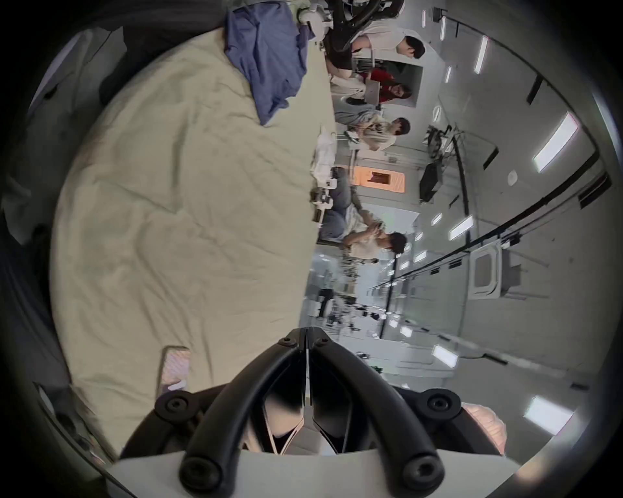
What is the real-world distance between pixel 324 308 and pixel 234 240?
389.4cm

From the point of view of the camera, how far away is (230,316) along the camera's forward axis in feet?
1.370

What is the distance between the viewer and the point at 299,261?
82.4 centimetres

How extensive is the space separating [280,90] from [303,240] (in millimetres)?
595

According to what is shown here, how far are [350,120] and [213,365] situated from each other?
101.18 inches

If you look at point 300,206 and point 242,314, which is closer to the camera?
point 242,314

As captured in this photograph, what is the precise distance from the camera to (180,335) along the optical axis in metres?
0.271

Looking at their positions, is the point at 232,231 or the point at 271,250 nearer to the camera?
the point at 232,231

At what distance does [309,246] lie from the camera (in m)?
0.937

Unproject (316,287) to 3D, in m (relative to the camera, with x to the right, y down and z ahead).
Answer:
(0.091, 0.771, 3.701)

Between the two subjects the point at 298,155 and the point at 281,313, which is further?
the point at 281,313

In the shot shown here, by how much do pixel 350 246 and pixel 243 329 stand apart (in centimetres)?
141.5

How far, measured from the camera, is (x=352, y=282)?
5886 mm

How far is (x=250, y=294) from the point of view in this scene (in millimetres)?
489

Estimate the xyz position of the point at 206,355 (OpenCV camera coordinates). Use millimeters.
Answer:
(-246, 249, 342)

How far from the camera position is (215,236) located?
0.328 metres

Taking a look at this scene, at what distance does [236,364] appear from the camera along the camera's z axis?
466 millimetres

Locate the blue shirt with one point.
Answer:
(266, 60)
